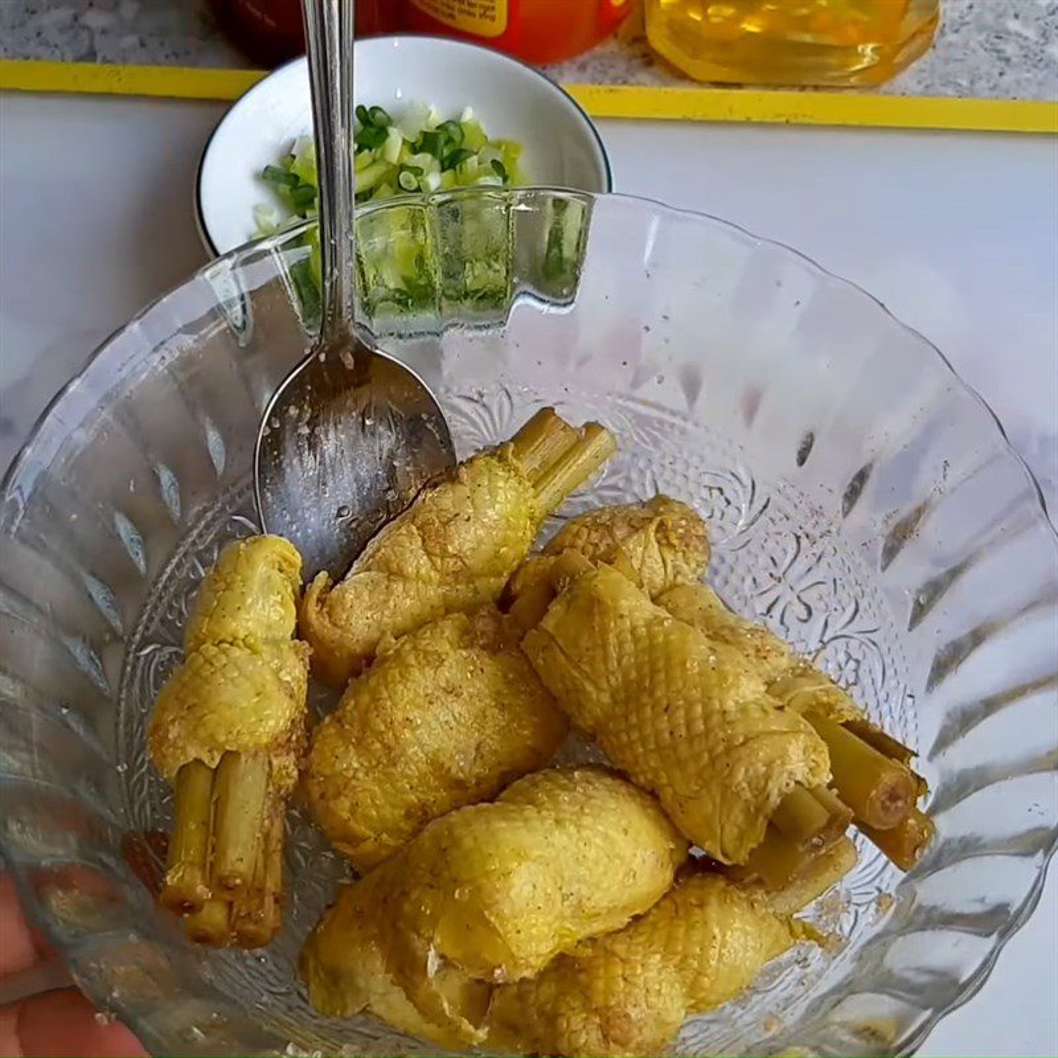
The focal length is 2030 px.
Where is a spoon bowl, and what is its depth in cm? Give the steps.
Position in the image: (344, 450)
Opposite edges: (304, 569), (389, 357)
Span in pixels = sqrt((389 - 304)^2 + (569 - 357)^2) = 228 px
Real span: about 5.2 cm
Depth = focal length * real span / span in pixels = 2030 * 5.2 / 228 = 46.3 cm
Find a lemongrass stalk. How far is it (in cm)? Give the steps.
Position in the image: (189, 840)
Opposite edges: (183, 913), (197, 761)
Span in pixels = sqrt((197 - 183)^2 + (913 - 761)^2) = 153 px
Real span: about 2.9 cm
Depth = focal length * real span / span in pixels = 2030 * 2.9 / 153 = 38.5 cm
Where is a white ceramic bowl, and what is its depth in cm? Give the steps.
Position in the image: (398, 87)
Opposite edges: (204, 155), (573, 99)
Span in pixels = sqrt((573 - 204)^2 + (155 - 99)^2) = 373 px
Real span: about 10.0 cm
Depth = focal length * real span / span in pixels = 2030 * 10.0 / 373 = 54.4 cm
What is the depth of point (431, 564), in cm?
43.2
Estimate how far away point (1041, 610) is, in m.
0.435
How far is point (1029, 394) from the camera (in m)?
0.527
